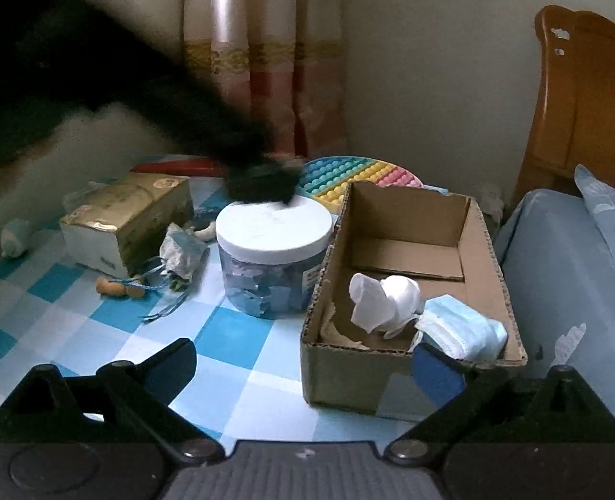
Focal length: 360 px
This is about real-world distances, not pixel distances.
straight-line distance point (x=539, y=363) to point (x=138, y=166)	0.891 m.
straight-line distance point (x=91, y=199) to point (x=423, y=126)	1.042 m.
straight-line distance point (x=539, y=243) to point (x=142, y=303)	0.893 m.
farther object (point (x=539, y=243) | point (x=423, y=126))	Point (x=423, y=126).
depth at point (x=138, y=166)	0.551 m.
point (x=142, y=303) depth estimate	0.297 m.
